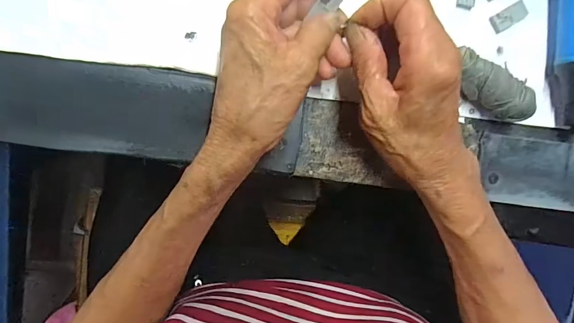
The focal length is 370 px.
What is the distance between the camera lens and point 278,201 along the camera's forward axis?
485 millimetres

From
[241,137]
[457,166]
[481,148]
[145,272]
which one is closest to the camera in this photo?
[241,137]

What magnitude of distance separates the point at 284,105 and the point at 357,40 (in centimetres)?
7.0

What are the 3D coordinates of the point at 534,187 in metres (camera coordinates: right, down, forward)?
(0.184, 0.019, 0.306)

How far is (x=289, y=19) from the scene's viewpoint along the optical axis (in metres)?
0.227

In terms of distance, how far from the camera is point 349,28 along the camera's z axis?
9.14 inches

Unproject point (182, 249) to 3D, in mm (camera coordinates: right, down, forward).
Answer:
(-64, 53, 220)

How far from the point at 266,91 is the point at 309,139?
0.088 m

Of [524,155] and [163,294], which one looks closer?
[163,294]

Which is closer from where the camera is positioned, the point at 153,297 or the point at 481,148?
the point at 153,297

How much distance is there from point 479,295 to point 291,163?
152 millimetres

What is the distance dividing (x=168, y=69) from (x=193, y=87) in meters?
0.019

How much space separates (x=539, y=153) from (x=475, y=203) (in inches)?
4.11

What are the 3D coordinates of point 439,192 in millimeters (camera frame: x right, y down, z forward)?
(90, 18, 237)

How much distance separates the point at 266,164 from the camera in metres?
0.252

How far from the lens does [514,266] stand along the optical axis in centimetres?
26.1

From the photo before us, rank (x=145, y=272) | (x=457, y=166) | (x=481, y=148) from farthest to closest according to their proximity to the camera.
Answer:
(x=481, y=148) → (x=457, y=166) → (x=145, y=272)

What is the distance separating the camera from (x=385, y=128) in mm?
222

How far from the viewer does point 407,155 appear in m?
0.225

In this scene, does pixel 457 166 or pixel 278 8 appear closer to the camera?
pixel 278 8

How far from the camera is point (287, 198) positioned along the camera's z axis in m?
0.494

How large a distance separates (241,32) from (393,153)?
4.44 inches

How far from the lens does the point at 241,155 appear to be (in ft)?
0.642
